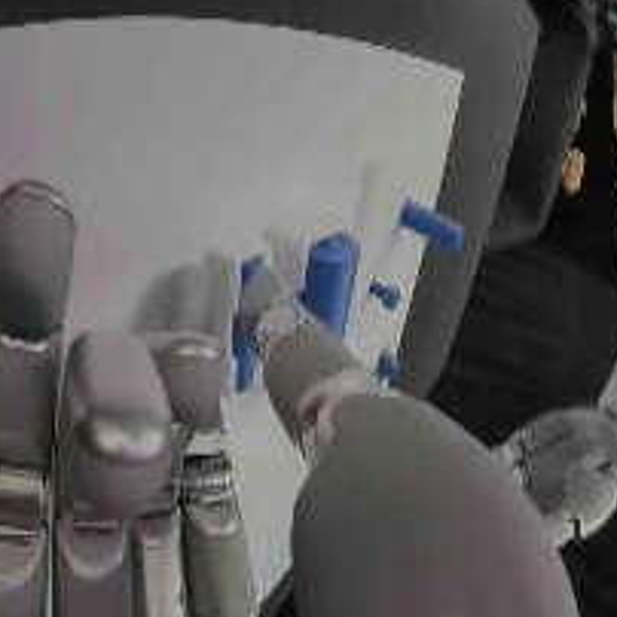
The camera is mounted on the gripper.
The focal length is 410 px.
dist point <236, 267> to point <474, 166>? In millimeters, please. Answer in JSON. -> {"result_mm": 403}
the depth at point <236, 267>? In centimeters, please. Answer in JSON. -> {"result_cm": 16.1}
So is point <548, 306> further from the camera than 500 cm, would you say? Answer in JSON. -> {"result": false}
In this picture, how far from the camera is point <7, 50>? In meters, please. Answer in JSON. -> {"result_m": 0.070}
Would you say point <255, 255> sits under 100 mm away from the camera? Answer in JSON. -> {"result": false}
